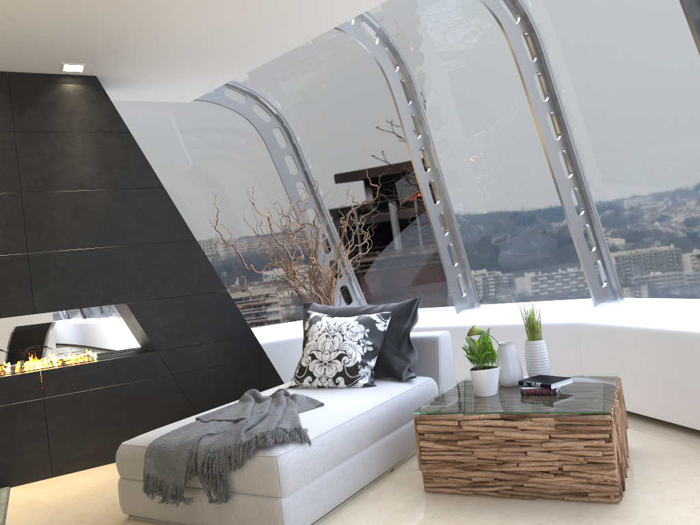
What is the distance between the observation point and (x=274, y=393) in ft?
12.3

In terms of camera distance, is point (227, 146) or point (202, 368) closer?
point (202, 368)

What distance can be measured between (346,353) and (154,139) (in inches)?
120

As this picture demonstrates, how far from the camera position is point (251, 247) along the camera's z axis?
6059 millimetres

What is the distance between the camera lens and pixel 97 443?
4.43 m

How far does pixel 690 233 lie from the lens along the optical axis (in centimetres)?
387

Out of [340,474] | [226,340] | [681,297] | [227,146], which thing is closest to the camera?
[340,474]

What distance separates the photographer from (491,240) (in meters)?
5.30

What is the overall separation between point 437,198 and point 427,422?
8.81ft

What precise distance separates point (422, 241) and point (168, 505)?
3.45m

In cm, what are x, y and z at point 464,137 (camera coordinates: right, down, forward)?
(97, -105, 511)

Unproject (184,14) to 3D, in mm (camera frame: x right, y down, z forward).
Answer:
(-1026, -1538, 3753)

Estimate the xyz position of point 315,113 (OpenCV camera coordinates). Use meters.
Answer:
(-0.34, -1.48, 5.99)

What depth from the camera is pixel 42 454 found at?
4.25 meters

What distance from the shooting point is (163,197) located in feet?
15.7

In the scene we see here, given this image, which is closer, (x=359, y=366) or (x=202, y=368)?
(x=359, y=366)

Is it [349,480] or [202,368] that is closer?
[349,480]

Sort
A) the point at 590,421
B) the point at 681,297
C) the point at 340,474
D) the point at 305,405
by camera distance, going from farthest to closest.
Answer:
1. the point at 681,297
2. the point at 305,405
3. the point at 340,474
4. the point at 590,421

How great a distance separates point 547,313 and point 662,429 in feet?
4.21

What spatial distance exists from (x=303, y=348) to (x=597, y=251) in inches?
93.9

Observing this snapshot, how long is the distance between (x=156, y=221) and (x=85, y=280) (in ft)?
2.24

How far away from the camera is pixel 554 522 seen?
2.65m

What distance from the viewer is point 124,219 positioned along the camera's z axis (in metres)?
4.62
